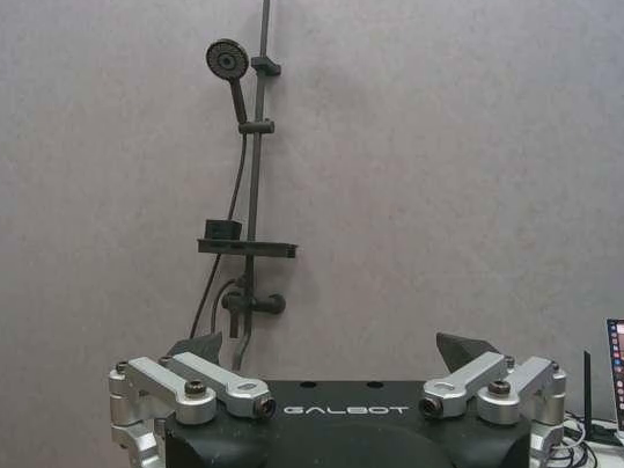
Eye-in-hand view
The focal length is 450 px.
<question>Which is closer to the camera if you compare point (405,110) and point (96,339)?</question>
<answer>Point (405,110)</answer>
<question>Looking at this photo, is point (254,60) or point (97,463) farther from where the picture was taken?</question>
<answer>Point (97,463)</answer>
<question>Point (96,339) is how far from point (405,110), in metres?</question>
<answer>1.3 m</answer>
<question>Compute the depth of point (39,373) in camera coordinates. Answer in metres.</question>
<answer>1.6 m</answer>
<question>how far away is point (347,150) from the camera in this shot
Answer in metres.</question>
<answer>1.3 m</answer>
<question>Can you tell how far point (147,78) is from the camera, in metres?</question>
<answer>1.6 m</answer>
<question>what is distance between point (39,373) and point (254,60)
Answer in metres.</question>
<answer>1.3 m</answer>
